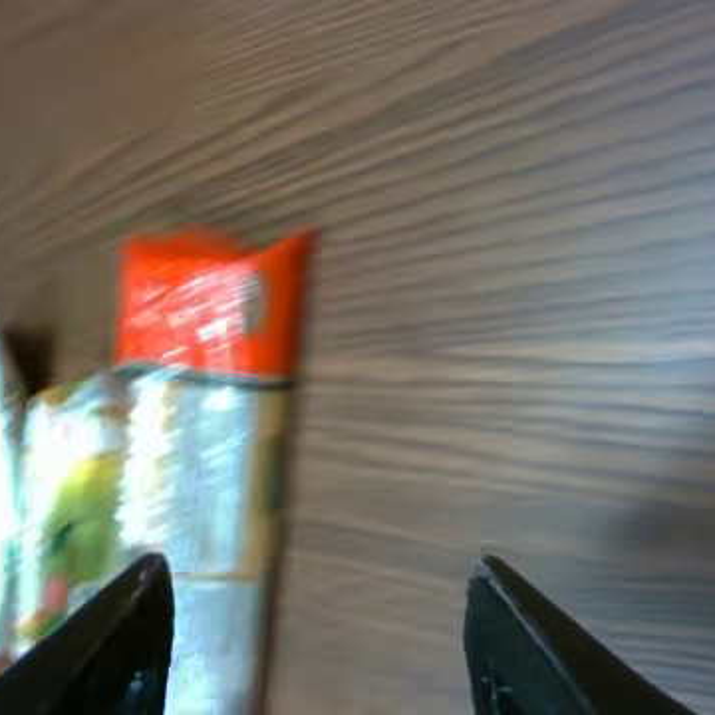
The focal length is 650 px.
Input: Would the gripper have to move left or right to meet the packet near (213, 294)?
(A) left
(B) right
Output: (A) left
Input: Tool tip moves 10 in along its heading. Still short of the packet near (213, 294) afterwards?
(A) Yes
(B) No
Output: (B) No
